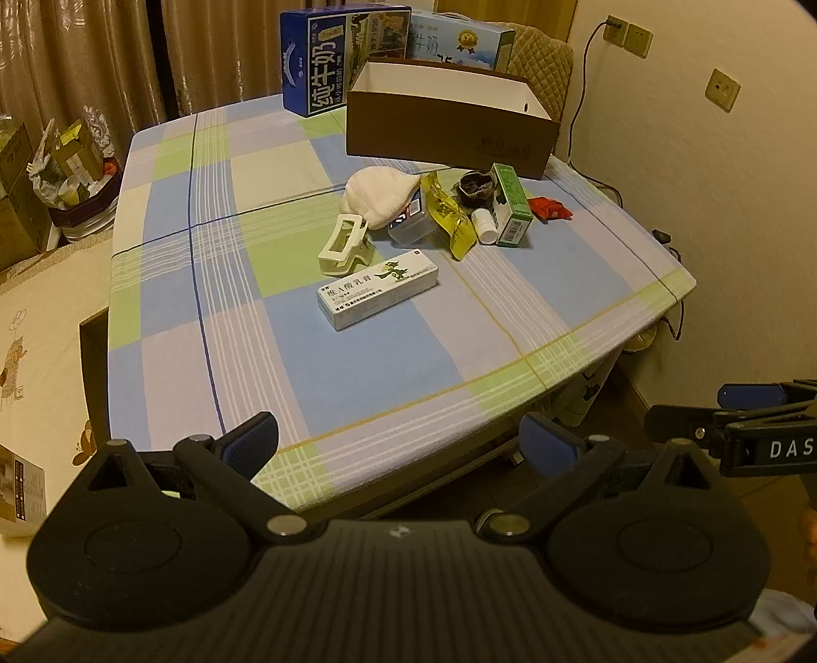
For the red packet to get to the white cloth near [379, 192], it must be dragged across the image to the left.
In the frame, the white medicine carton near [378, 289] relative to the green carton near [512, 203] is on the left.
the on-screen vertical direction for getting the white medicine carton near [378, 289] to the open brown box near [450, 119] is up
Given the location of the green carton near [512, 203], the move that brings the cream clip near [343, 245] there in camera terms is 8.1 inches right, 2.2 inches up and 0.3 inches forward.
